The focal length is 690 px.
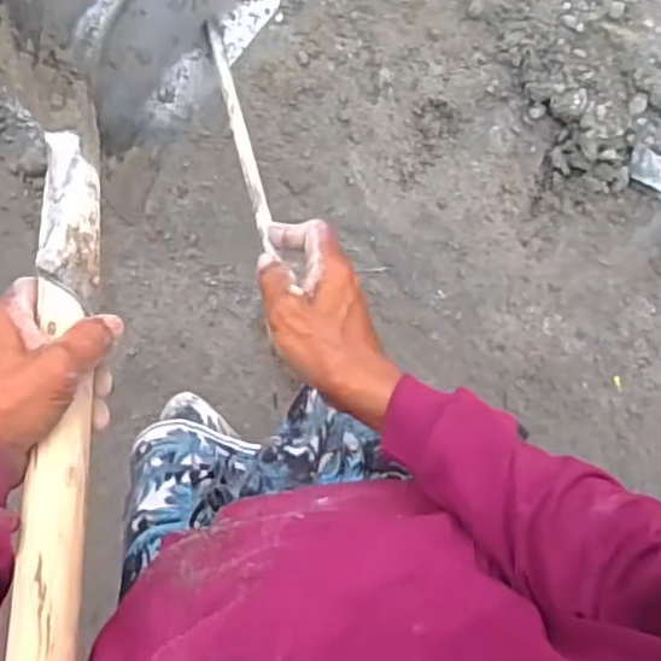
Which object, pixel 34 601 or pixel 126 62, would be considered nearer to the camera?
pixel 34 601

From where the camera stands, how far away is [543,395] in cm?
135.2

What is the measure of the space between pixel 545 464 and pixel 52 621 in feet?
0.914

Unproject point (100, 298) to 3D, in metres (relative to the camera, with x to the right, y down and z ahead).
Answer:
(-0.439, -0.061, 1.323)

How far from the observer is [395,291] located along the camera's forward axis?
132.0 centimetres

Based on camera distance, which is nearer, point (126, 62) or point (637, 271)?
point (126, 62)

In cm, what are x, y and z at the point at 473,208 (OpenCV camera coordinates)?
(27.4, -23.5, 132.8)

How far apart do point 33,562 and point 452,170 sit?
1112 mm

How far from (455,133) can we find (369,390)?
99.8cm

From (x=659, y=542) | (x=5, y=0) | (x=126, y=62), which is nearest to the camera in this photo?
(x=659, y=542)

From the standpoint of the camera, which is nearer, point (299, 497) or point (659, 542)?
point (659, 542)

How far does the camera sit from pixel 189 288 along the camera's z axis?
4.299 feet

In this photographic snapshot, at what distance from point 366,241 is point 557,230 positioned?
1.237ft

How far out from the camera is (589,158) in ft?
4.310

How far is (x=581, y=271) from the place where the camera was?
1.345 meters

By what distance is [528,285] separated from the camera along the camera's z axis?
134.0cm

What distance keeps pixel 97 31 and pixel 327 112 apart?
2.597 ft

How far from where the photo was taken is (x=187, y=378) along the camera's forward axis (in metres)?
1.333

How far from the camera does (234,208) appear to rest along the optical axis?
127.1cm

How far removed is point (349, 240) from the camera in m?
1.308

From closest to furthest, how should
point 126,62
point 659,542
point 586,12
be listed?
point 659,542, point 126,62, point 586,12

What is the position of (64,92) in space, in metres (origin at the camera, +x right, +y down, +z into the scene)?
(-0.189, -0.170, 0.493)

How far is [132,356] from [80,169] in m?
0.892
